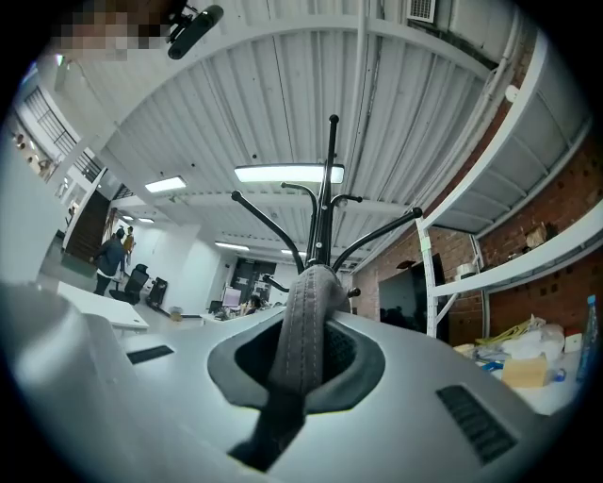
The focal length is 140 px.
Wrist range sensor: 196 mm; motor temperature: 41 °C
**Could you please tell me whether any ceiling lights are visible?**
Yes, there are lights visible on the ceiling.

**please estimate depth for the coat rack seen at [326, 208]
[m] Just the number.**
0.3

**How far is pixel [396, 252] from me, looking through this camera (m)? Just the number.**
2.1

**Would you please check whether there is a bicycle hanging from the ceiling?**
No, there isn't.

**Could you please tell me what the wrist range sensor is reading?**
The wrist range sensor is reading 196 mm.

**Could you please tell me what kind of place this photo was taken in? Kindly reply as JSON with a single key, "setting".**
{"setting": "indoor office or workshop"}

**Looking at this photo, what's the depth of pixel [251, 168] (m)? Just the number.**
1.4

